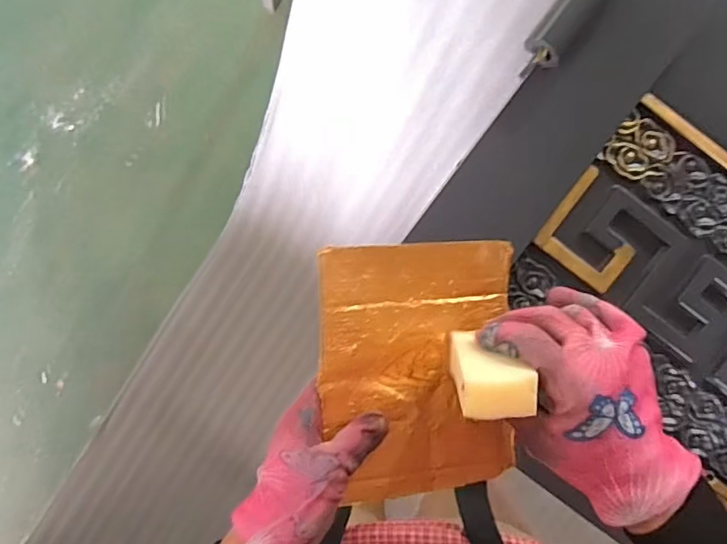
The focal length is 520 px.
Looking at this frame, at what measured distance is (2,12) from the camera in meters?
1.17

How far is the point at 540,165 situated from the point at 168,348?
0.95 m

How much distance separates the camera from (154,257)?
118.0 cm

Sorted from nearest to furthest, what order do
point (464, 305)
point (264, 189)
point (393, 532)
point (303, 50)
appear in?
1. point (464, 305)
2. point (393, 532)
3. point (303, 50)
4. point (264, 189)

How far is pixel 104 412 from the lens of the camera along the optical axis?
1201 millimetres

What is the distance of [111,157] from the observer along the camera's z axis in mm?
1184

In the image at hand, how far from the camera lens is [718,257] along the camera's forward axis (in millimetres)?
515

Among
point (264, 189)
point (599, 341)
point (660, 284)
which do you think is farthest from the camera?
point (264, 189)

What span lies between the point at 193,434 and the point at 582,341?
43.25 inches

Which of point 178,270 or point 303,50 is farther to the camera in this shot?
point 178,270

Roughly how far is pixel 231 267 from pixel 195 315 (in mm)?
141

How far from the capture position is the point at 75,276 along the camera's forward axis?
1204mm

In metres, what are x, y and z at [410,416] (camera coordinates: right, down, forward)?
(0.033, 0.100, 0.363)

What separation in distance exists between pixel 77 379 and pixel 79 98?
0.64 metres

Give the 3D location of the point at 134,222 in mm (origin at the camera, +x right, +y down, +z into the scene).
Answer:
(-512, -112, 1171)

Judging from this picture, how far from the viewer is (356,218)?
103.9cm

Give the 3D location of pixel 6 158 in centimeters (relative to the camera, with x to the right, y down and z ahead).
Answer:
(-83.4, -26.6, 122.4)

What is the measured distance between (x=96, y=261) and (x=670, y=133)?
3.742ft

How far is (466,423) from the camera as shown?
1.217 ft

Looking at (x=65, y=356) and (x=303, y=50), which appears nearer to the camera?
(x=303, y=50)

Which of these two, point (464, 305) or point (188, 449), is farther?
point (188, 449)

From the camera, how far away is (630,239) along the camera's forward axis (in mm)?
514

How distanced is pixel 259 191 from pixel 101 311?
0.47m
